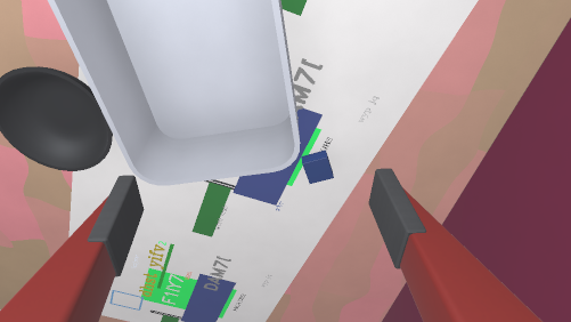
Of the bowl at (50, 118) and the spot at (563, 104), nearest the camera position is the bowl at (50, 118).
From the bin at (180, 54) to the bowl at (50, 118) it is 13 centimetres.
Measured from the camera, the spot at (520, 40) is 26 centimetres away.
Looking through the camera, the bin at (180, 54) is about 26 centimetres away.
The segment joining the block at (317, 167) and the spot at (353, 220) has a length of 9 centimetres.
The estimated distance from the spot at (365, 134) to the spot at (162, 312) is 35 centimetres.
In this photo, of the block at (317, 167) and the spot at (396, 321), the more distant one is the spot at (396, 321).
